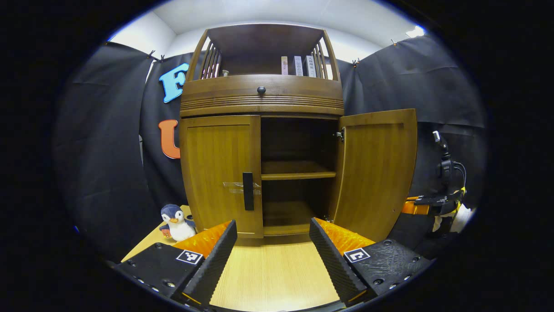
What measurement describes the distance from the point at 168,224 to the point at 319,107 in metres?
0.73

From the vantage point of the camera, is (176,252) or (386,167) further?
(386,167)

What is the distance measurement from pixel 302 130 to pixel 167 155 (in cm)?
86.5

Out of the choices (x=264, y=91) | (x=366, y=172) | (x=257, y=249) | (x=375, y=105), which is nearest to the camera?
(x=366, y=172)

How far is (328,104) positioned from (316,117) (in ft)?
0.21

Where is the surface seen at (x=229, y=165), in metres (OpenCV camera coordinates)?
(-0.143, 0.032, 0.420)

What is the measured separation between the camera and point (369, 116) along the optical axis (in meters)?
0.30

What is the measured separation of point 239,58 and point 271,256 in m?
1.14

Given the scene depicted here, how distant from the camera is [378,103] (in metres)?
0.83

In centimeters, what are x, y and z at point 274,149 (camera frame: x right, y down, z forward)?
(-1.5, -3.8, 76.6)

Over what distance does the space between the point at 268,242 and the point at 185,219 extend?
1.221 feet

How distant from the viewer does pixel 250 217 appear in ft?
1.50

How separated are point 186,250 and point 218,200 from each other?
406 mm

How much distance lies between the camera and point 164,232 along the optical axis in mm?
384

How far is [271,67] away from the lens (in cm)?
71.2

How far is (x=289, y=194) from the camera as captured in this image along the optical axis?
0.80 m

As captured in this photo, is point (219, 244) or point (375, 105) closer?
point (219, 244)

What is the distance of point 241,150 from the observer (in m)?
0.42

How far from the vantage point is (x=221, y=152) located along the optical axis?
16.18 inches

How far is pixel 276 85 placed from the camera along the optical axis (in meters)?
0.40

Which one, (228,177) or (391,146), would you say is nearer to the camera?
(391,146)

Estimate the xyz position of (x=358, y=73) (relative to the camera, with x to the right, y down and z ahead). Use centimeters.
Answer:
(71.2, -82.3, 94.1)

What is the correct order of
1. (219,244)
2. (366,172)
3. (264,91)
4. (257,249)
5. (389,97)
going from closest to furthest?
(219,244), (366,172), (264,91), (257,249), (389,97)
